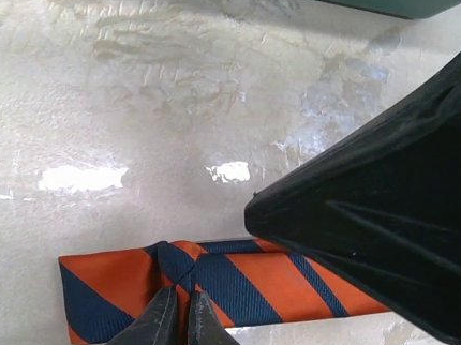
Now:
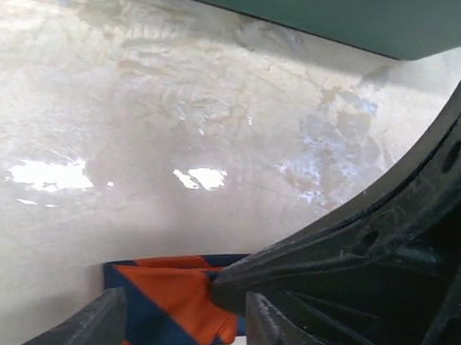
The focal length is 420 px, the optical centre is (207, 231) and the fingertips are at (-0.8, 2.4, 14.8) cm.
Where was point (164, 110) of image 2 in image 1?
[147, 91]
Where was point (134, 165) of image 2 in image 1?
[117, 151]
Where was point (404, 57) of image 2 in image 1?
[416, 15]
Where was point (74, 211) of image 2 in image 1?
[54, 204]
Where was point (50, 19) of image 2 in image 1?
[16, 3]
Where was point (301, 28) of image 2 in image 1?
out of view
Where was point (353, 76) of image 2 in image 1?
[358, 41]
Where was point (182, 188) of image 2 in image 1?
[171, 172]
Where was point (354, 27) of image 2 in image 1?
out of view
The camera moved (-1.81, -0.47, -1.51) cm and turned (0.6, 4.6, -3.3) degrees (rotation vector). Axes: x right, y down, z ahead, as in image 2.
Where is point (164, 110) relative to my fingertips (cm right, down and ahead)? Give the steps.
Same point in image 1: (147, 91)
Lens distortion: small
With the camera's turn undone = (147, 91) rotated by (-0.6, -4.6, 3.3) degrees = (121, 90)
Parallax in x = 121 - 164 = -43 px
Pixels from centre = 121 - 207 = -86 px
Depth = (focal length · move right - pixels from centre · move ahead) / parallax = (420 · (-1.81) - (-86) · (-1.51)) / (-43) = (-760.2 - 129.86) / (-43) = -890.06 / (-43) = 20.7 cm
Right of the camera = (x - centre x) · depth / focal length = (164 - 207) · 20.7 / 420 = -2.1 cm
Down from the camera = (y - centre y) · depth / focal length = (110 - 231) · 20.7 / 420 = -6.0 cm
Offset = (right, down, depth) - fingertips = (-2.1, -6.0, 20.7) - (-0.8, 2.4, 14.8) = (-1.3, -8.4, 5.9) cm
Between the fingers? no
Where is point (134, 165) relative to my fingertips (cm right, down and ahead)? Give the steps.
Same point in image 1: (117, 151)
Lens distortion: small
With the camera's turn undone = (117, 151) rotated by (-0.6, -4.6, 3.3) degrees = (86, 148)
Parallax in x = 86 - 134 = -48 px
Pixels from centre = 86 - 207 = -121 px
Depth = (focal length · move right - pixels from centre · move ahead) / parallax = (420 · (-1.81) - (-121) · (-1.51)) / (-48) = (-760.2 - 182.71) / (-48) = -942.91 / (-48) = 19.6 cm
Right of the camera = (x - centre x) · depth / focal length = (134 - 207) · 19.6 / 420 = -3.4 cm
Down from the camera = (y - centre y) · depth / focal length = (165 - 231) · 19.6 / 420 = -3.1 cm
Offset = (right, down, depth) - fingertips = (-3.4, -3.1, 19.6) - (-0.8, 2.4, 14.8) = (-2.6, -5.5, 4.8) cm
Between the fingers? no
